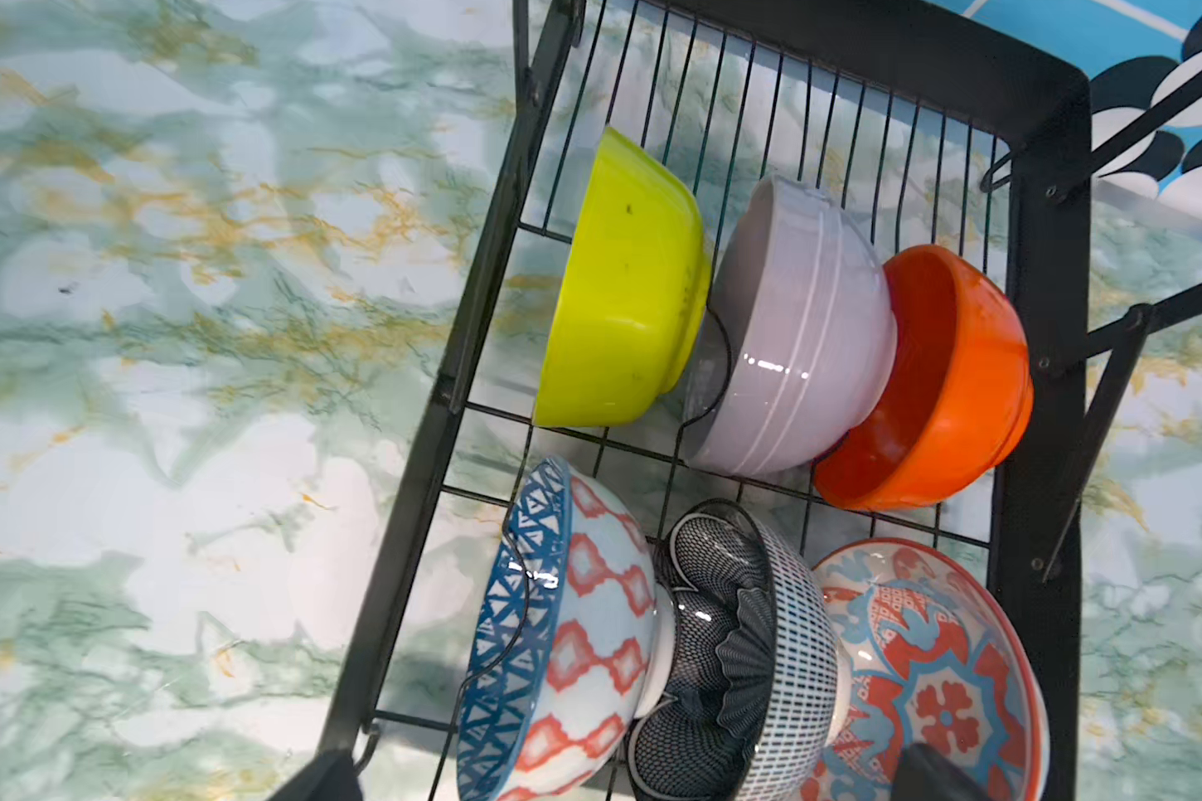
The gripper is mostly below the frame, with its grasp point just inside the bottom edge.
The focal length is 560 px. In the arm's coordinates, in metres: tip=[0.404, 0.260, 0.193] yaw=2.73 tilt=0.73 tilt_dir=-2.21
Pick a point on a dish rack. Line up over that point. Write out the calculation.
Dish rack: pixel (836, 41)
Going straight down, the gripper lands at: (568, 712)
Error right in the picture: about 0.151 m
Error up in the picture: about 0.319 m
Picture right, in the arm's axes = (cos(yaw), sin(yaw)) = (cos(2.73), sin(2.73)) = (-0.916, 0.400)
Picture up, in the arm's axes = (-sin(yaw), cos(yaw)) = (-0.400, -0.916)
Move = error right * picture right + error up * picture up = 0.151 * (-0.916, 0.400) + 0.319 * (-0.400, -0.916) = (-0.266, -0.232) m
New position = tip + move = (0.404, 0.260) + (-0.266, -0.232) = (0.138, 0.028) m
Distance to move = sqrt((-0.266)^2 + (-0.232)^2) = 0.353 m
Lined up already (within 0.02 m)? 0.353 >= 0.02, so no
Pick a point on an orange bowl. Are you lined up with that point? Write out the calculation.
Orange bowl: pixel (946, 424)
Going straight down, the gripper lands at: (568, 712)
Error right in the picture: about 0.137 m
Error up in the picture: about 0.088 m
Picture right, in the arm's axes = (cos(yaw), sin(yaw)) = (cos(2.73), sin(2.73)) = (-0.916, 0.400)
Picture up, in the arm's axes = (-sin(yaw), cos(yaw)) = (-0.400, -0.916)
Move = error right * picture right + error up * picture up = 0.137 * (-0.916, 0.400) + 0.088 * (-0.400, -0.916) = (-0.161, -0.026) m
New position = tip + move = (0.404, 0.260) + (-0.161, -0.026) = (0.243, 0.234) m
Distance to move = sqrt((-0.161)^2 + (-0.026)^2) = 0.163 m
Lined up (within 0.02 m)? 0.163 >= 0.02, so no
